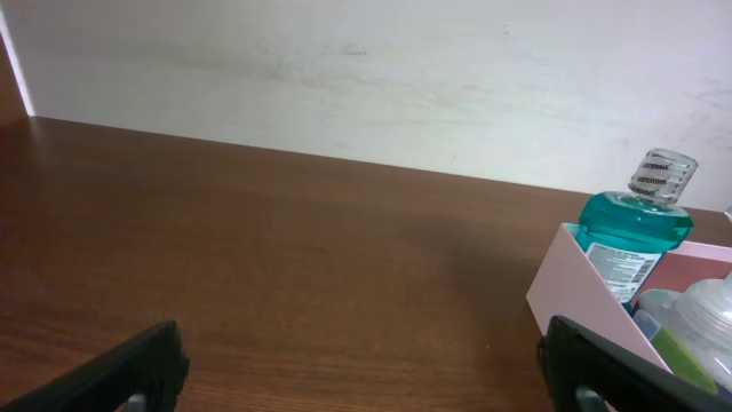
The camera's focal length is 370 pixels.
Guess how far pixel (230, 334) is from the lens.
0.296 meters
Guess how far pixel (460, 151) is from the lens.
0.617 meters
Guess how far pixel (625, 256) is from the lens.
0.299 meters
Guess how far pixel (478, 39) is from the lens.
0.530 meters
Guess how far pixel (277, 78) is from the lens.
0.565 meters
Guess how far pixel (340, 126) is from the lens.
0.601 meters
